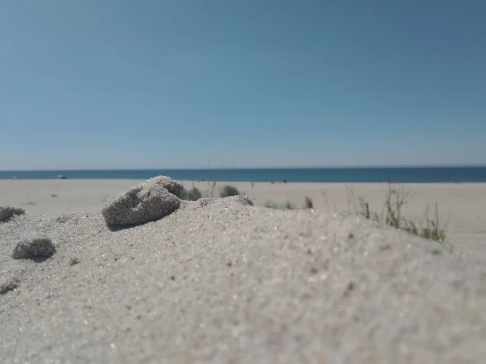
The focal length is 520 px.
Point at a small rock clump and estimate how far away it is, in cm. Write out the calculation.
Location: (144, 202)
Edges: (103, 216), (183, 188)
Size in the image = √((183 - 103)² + (216 - 188)²) = 85 px
Actual size ≈ 4.7 cm
Distance = focal length × actual size / size in the image = 520 × 4.7 / 85 = 28.8 cm
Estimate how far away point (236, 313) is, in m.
0.18
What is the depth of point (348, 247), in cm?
18.8
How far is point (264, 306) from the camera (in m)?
0.18
